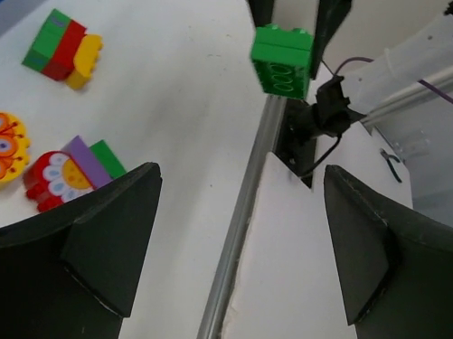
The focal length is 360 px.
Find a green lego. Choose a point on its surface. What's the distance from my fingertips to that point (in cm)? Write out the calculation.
Where the fingertips would meet: pixel (239, 171), depth ≈ 14.9 cm
Green lego: pixel (280, 51), depth ≈ 19.3 cm
Forward = object depth - fingertip depth = 19.3 - 14.9 = 4.4 cm
Right of the fingertips ≈ 2.1 cm
Down from the fingertips ≈ -6.0 cm
Distance = √(forward² + right² + down²) = √(4.4² + 2.1² + (-6.0)²) = 7.7 cm
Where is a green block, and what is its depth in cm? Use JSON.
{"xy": [101, 150], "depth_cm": 36.3}
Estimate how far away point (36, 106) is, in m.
0.361
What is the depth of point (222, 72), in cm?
61.7
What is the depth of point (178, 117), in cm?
49.9
